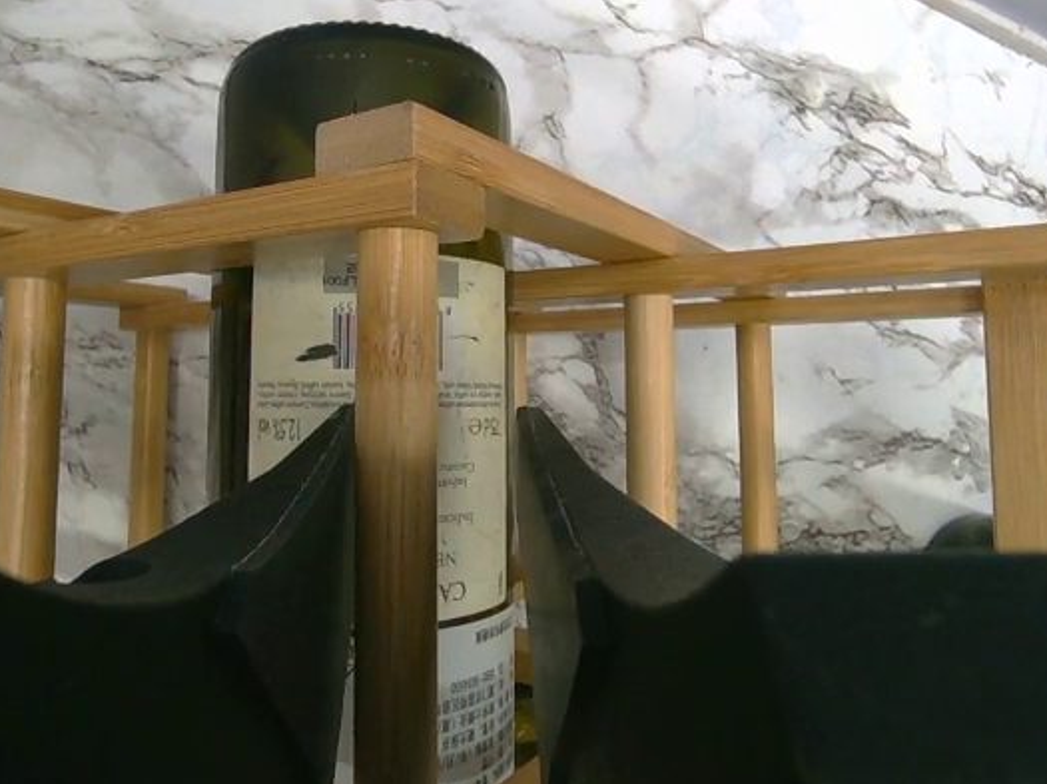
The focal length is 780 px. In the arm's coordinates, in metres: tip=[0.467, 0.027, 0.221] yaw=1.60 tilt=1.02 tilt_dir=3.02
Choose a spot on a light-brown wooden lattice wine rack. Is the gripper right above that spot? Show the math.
Light-brown wooden lattice wine rack: pixel (405, 184)
Where the gripper would land: (441, 423)
Error right in the image ≈ -0.011 m
Error up in the image ≈ 0.038 m
Image right, in the arm's axes = (cos(yaw), sin(yaw)) = (cos(1.60), sin(1.60)) = (-0.029, 1.000)
Image up, in the arm's axes = (-sin(yaw), cos(yaw)) = (-1.000, -0.029)
Move = error right × image right + error up × image up = -0.011 × (-0.029, 1.000) + 0.038 × (-1.000, -0.029) = (-0.038, -0.012) m
Goal = tip + move = (0.467, 0.027) + (-0.038, -0.012) = (0.429, 0.015) m
Length of the move = √((-0.038)² + (-0.012)²) = 0.040 m
Lined up (within 0.02 m)? 0.040 ≥ 0.02, so no
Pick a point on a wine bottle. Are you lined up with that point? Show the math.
Wine bottle: pixel (282, 360)
Where the gripper would land: (441, 423)
Error right in the image ≈ -0.030 m
Error up in the image ≈ 0.014 m
Image right, in the arm's axes = (cos(yaw), sin(yaw)) = (cos(1.60), sin(1.60)) = (-0.029, 1.000)
Image up, in the arm's axes = (-sin(yaw), cos(yaw)) = (-1.000, -0.029)
Move = error right × image right + error up × image up = -0.030 × (-0.029, 1.000) + 0.014 × (-1.000, -0.029) = (-0.013, -0.030) m
Goal = tip + move = (0.467, 0.027) + (-0.013, -0.030) = (0.454, -0.003) m
Length of the move = √((-0.013)² + (-0.030)²) = 0.033 m
Lined up (within 0.02 m)? 0.033 ≥ 0.02, so no
